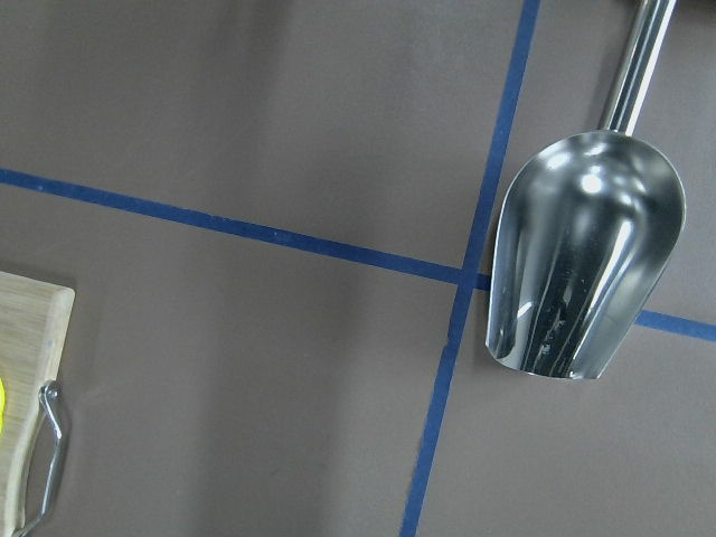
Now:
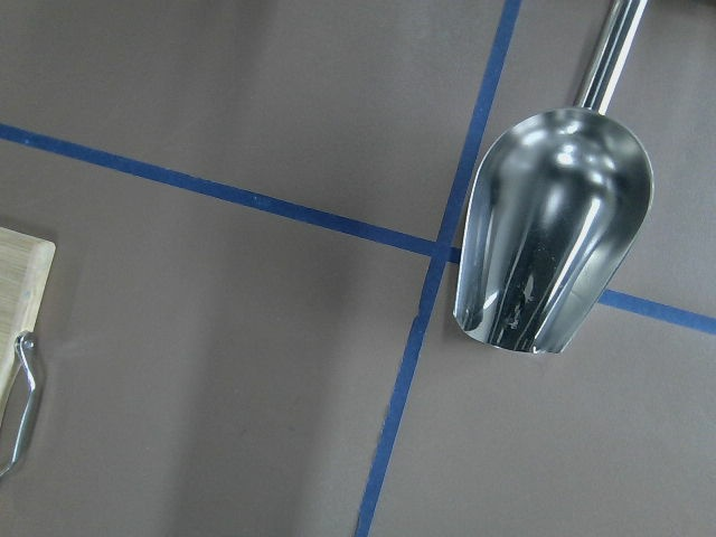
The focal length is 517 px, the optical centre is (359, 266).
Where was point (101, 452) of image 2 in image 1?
[131, 499]
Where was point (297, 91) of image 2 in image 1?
[312, 123]
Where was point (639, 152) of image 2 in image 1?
[669, 173]
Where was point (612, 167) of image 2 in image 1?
[641, 188]
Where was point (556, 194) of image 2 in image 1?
[585, 217]
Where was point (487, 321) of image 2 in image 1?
[519, 348]
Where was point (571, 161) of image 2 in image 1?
[598, 183]
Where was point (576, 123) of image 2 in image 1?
[602, 144]
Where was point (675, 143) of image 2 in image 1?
[700, 157]
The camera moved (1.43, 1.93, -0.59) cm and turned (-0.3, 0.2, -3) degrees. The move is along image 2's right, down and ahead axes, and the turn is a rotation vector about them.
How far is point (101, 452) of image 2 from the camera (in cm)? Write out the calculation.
Match in image 1: (131, 499)
Lens distortion: small
With the camera's turn undone = (131, 499) rotated by (0.3, -0.2, 3) degrees = (118, 484)
Parallax in y = 484 − 452 = 32 px
Pixels from centre = 484 − 266 = 218 px
Depth = (focal length × move down − pixels from centre × move ahead) ÷ parallax = (517 × 1.93 − 218 × (-0.59)) ÷ 32 = (997.81 − (-128.62)) ÷ 32 = 1126.43 ÷ 32 = 35.2 cm
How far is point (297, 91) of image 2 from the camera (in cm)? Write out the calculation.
Match in image 1: (312, 123)
Lens distortion: small
With the camera's turn undone = (312, 123) rotated by (0.3, -0.2, 3) degrees = (318, 118)
Parallax in y = 118 − 91 = 27 px
Pixels from centre = 118 − 266 = -148 px
Depth = (focal length × move down − pixels from centre × move ahead) ÷ parallax = (517 × 1.93 − (-148) × (-0.59)) ÷ 27 = (997.81 − 87.32) ÷ 27 = 910.49 ÷ 27 = 33.7 cm
